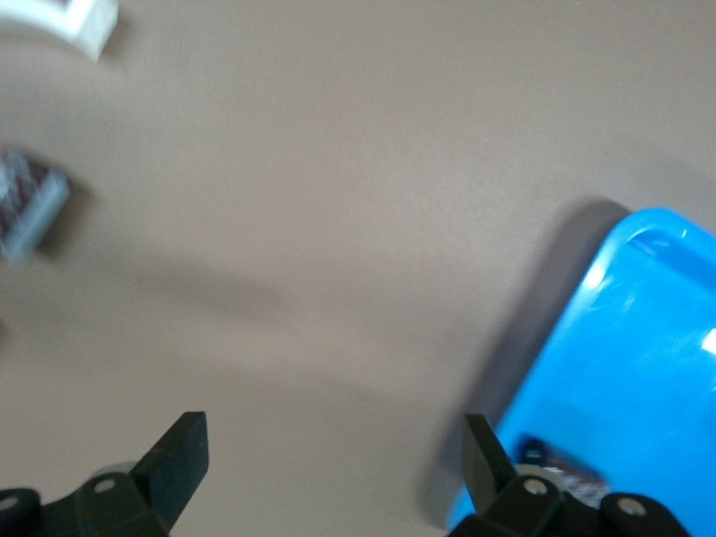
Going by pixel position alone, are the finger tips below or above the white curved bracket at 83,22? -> below
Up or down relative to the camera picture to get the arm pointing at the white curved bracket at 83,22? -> up
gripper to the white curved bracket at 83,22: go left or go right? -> left
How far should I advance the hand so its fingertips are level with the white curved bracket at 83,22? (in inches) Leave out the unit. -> 2
